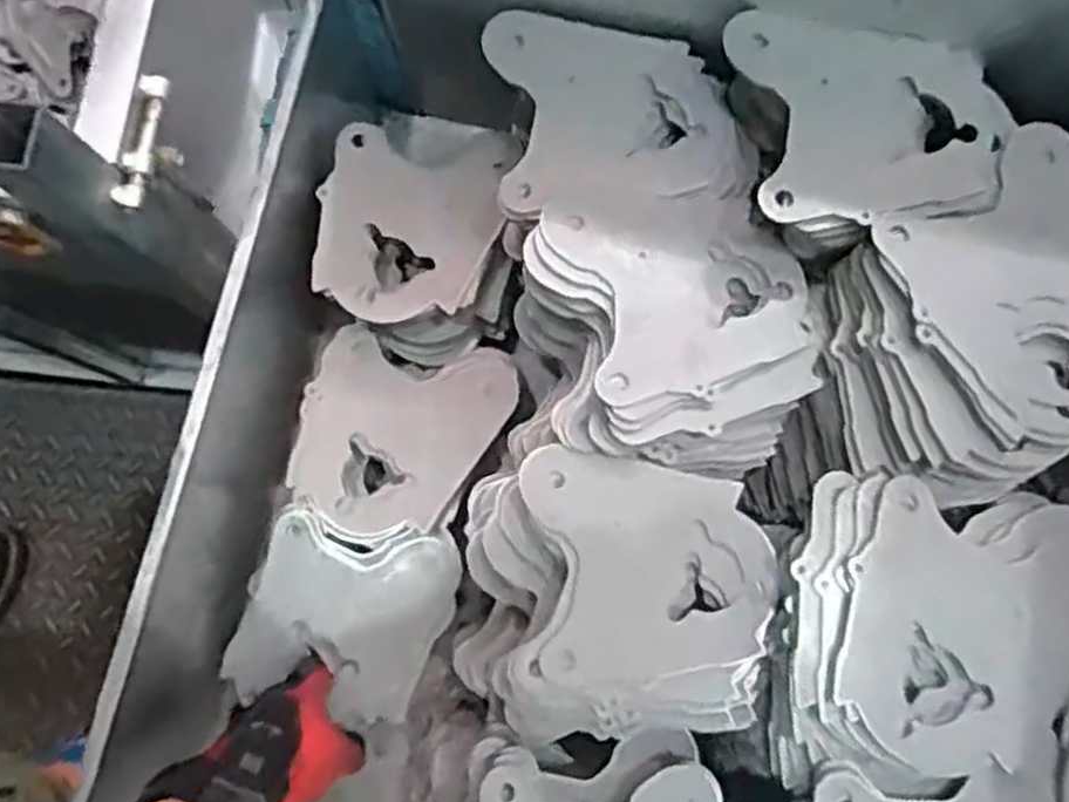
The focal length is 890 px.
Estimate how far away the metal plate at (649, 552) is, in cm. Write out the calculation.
Edges: (540, 530), (763, 531)
Real size ≈ 12.7 cm
Size in pixels = √((763 - 540)² + (531 - 530)²) = 223 px
Distance = focal length · real size / size in pixels = 890 · 12.7 / 223 = 50.7 cm
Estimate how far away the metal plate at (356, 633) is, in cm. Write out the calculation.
Edges: (414, 529), (354, 731)
Real size ≈ 14.9 cm
Size in pixels = √((414 - 354)² + (731 - 529)²) = 211 px
Distance = focal length · real size / size in pixels = 890 · 14.9 / 211 = 62.8 cm
